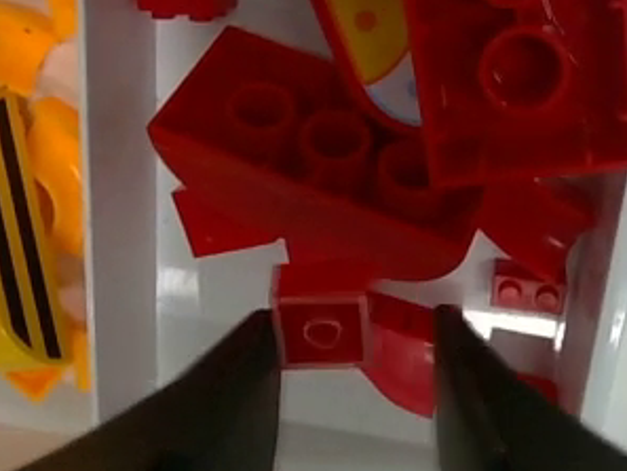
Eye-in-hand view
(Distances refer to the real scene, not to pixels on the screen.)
- Euclidean distance the spot at x=279, y=3 to the spot at x=625, y=203: 0.083 metres
- Euclidean distance the spot at x=210, y=172 to the spot at x=454, y=239: 0.047 metres
- Euclidean distance the spot at x=442, y=41 to the spot at x=581, y=195: 0.059 metres
